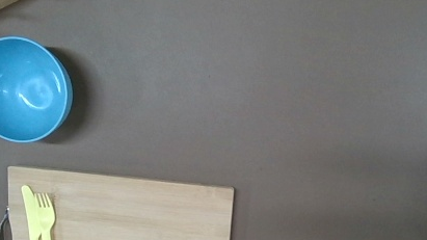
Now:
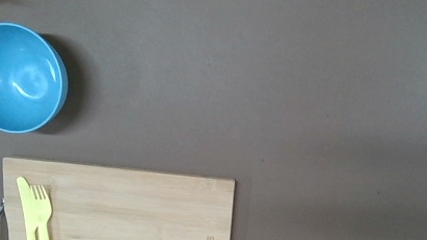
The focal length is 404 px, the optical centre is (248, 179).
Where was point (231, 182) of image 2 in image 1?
[230, 190]
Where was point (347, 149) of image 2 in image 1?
[343, 157]
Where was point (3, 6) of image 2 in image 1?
[11, 21]
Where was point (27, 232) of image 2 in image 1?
[31, 239]
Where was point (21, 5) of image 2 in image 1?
[28, 20]
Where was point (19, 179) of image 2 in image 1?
[23, 187]
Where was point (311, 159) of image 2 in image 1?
[308, 167]
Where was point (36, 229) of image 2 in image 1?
[40, 236]
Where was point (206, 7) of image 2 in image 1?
[206, 22]
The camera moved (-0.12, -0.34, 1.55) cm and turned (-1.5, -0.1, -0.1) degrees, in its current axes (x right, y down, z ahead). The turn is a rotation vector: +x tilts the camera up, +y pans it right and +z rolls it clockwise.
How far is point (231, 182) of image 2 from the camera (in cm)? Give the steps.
Match in image 1: (230, 190)
Lens distortion: small
Corrected for the turn = (230, 190) rotated by (1.5, 0.1, 0.1) degrees = (231, 179)
Parallax in y = 179 - 182 = -3 px, too small to triangulate
Estimated depth ≈ 55.3 cm
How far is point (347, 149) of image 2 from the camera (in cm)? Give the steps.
Match in image 1: (343, 157)
Lens distortion: small
Corrected for the turn = (343, 157) rotated by (1.5, 0.1, 0.1) degrees = (344, 147)
Parallax in x = 344 - 347 = -3 px, too small to triangulate
Estimated depth ≈ 55.1 cm
